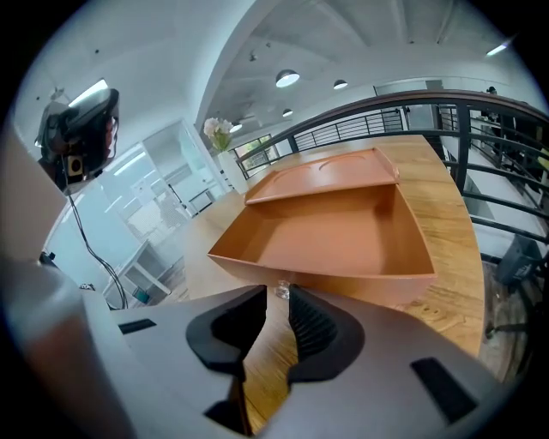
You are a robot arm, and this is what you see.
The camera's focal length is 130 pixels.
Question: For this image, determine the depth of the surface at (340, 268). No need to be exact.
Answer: The surface at (340, 268) sits about 14 cm away.

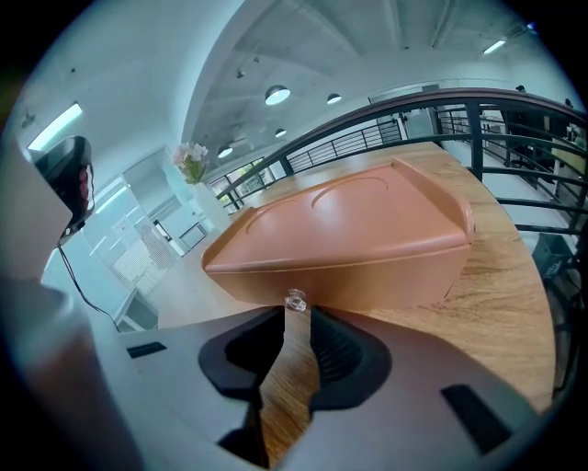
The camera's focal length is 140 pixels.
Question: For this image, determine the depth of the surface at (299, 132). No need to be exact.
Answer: The surface at (299, 132) sits about 640 cm away.

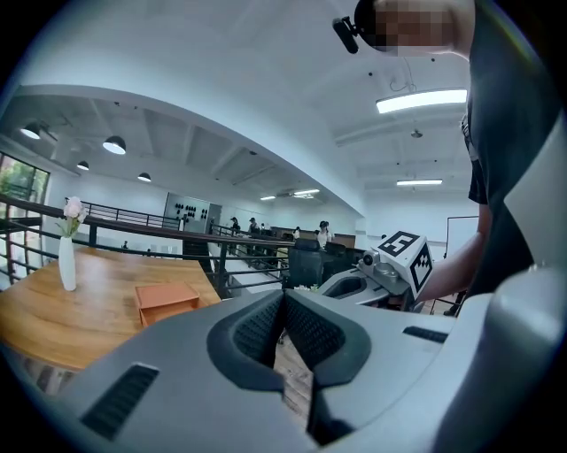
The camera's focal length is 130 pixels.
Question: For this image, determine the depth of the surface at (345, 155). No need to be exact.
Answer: The surface at (345, 155) sits about 368 cm away.

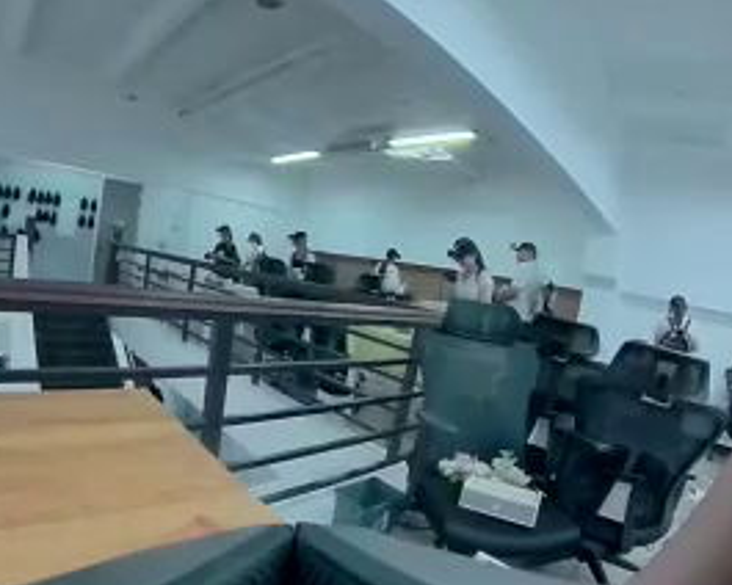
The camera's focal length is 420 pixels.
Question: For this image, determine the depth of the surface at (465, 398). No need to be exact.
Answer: The surface at (465, 398) sits about 184 cm away.

